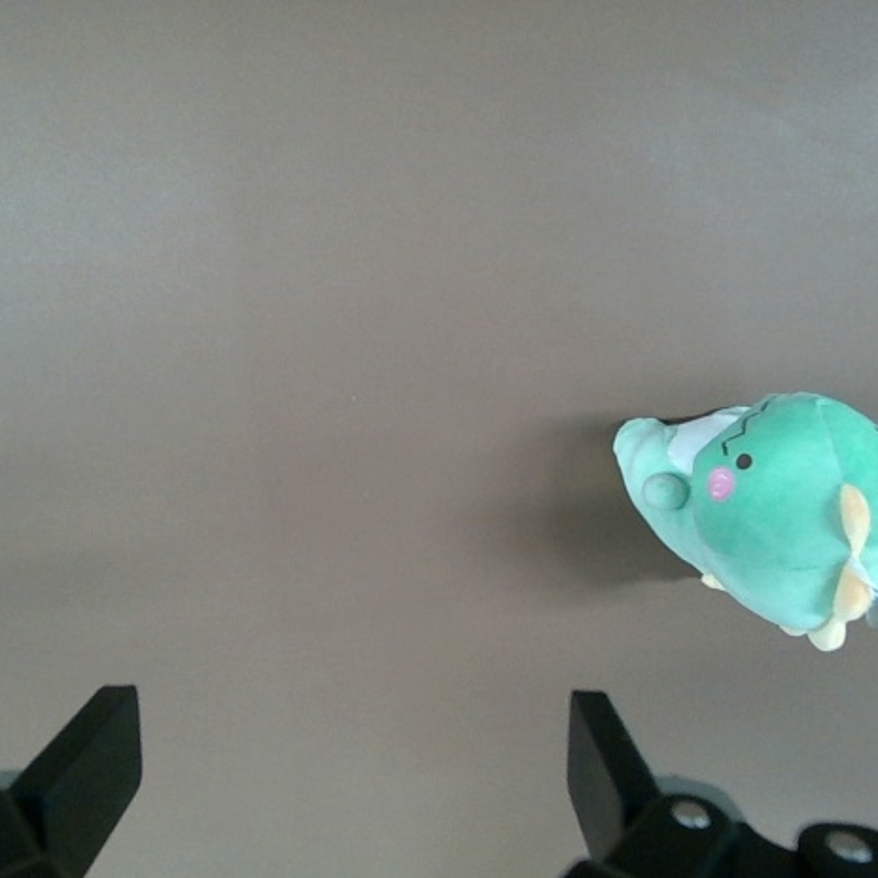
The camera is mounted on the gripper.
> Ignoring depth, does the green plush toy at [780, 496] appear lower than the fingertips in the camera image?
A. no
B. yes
A
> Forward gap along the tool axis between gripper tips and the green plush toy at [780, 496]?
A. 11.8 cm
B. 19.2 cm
B
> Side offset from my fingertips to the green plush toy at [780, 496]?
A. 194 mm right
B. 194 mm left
A
